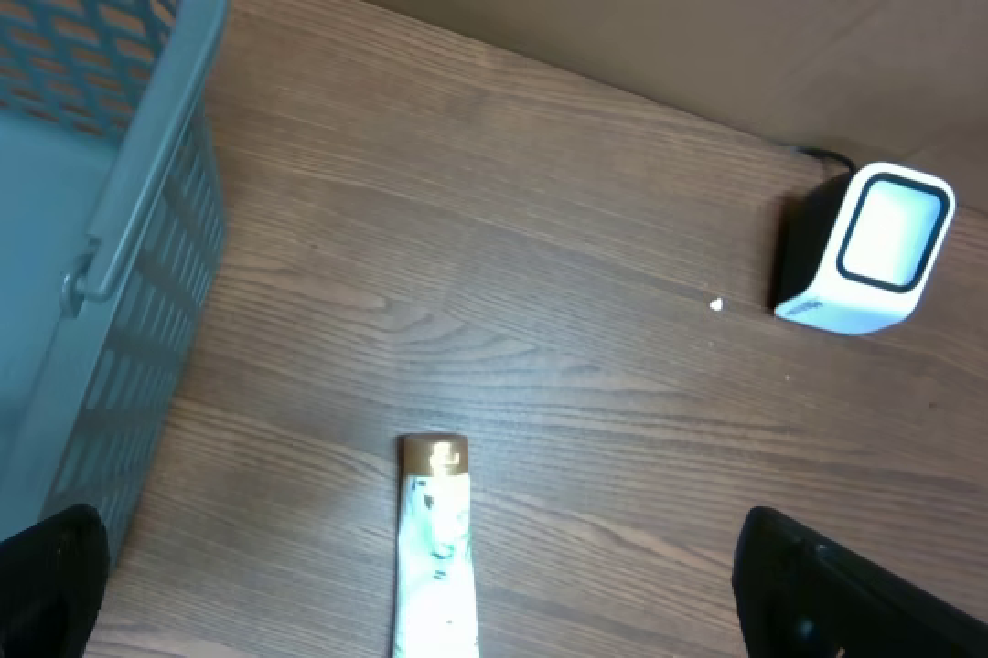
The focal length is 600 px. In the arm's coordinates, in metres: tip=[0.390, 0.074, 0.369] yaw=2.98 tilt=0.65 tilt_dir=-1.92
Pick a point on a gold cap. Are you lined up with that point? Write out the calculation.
Gold cap: pixel (432, 454)
Going straight down, the gripper lands at: (343, 459)
Error right in the picture ≈ 0.063 m
Error up in the picture ≈ 0.006 m
Picture right, in the arm's axes = (cos(yaw), sin(yaw)) = (cos(2.98), sin(2.98)) = (-0.987, 0.161)
Picture up, in the arm's axes = (-sin(yaw), cos(yaw)) = (-0.161, -0.987)
Move = error right × picture right + error up × picture up = 0.063 × (-0.987, 0.161) + 0.006 × (-0.161, -0.987) = (-0.063, 0.004) m
Target = tip + move = (0.390, 0.074) + (-0.063, 0.004) = (0.327, 0.078) m
Length of the move = √((-0.063)² + 0.004²) = 0.063 m
Lined up (within 0.02 m)? 0.063 ≥ 0.02, so no
